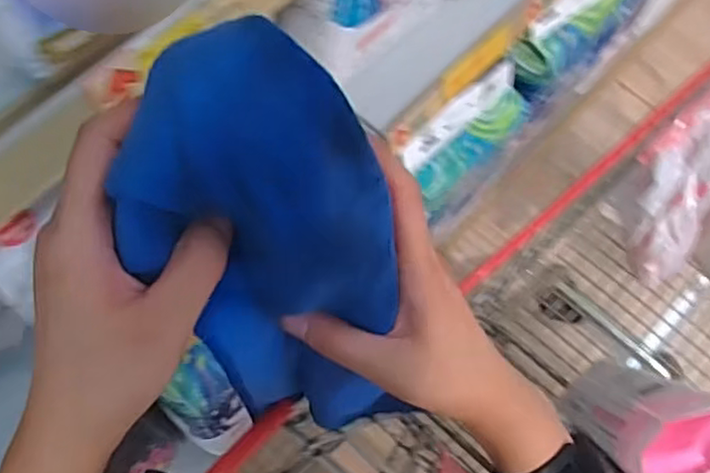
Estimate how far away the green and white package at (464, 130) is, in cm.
115.1
